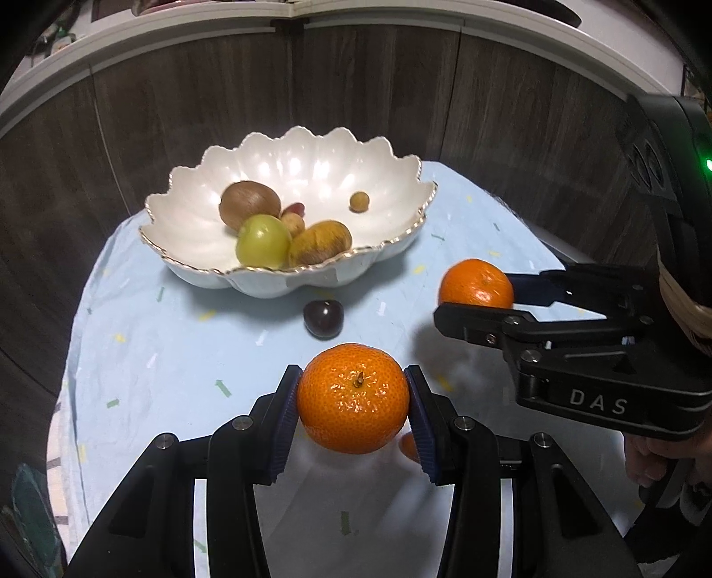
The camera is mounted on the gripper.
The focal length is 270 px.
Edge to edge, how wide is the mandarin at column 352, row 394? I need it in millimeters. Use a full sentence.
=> The physical width of the mandarin at column 352, row 394 comes out to 43 millimeters.
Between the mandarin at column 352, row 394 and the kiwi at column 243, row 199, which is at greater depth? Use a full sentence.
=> Between the mandarin at column 352, row 394 and the kiwi at column 243, row 199, the object deeper in the scene is the kiwi.
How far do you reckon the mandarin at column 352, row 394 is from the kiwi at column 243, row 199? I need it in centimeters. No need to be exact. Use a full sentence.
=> The distance of the mandarin at column 352, row 394 from the kiwi at column 243, row 199 is about 21 centimeters.
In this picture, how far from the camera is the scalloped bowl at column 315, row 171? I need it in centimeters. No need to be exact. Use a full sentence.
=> Looking through the camera, the scalloped bowl at column 315, row 171 is about 33 centimeters away.
